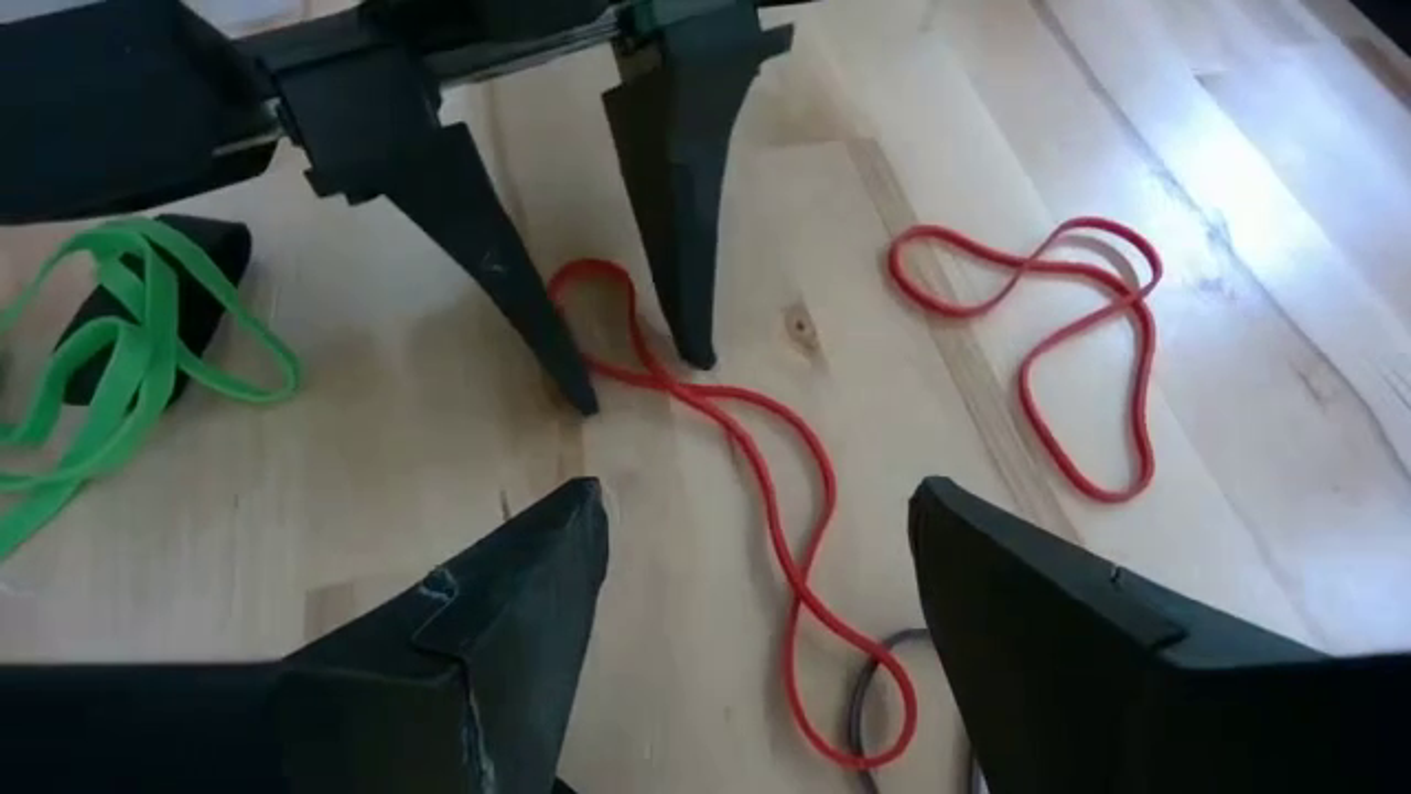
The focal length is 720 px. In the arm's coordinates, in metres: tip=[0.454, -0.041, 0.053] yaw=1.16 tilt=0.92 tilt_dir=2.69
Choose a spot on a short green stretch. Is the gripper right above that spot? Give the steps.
Short green stretch: pixel (148, 351)
Going straight down, the gripper lands at: (738, 610)
Error right in the image ≈ -0.129 m
Error up in the image ≈ 0.046 m
Image right, in the arm's axes = (cos(yaw), sin(yaw)) = (cos(1.16), sin(1.16)) = (0.399, 0.917)
Image up, in the arm's axes = (-sin(yaw), cos(yaw)) = (-0.917, 0.399)
Move = error right * image right + error up * image up = -0.129 * (0.399, 0.917) + 0.046 * (-0.917, 0.399) = (-0.094, -0.100) m
Goal = tip + move = (0.454, -0.041) + (-0.094, -0.100) = (0.360, -0.141) m
Distance to move = sqrt((-0.094)^2 + (-0.100)^2) = 0.137 m
Lined up (within 0.02 m)? 0.137 >= 0.02, so no
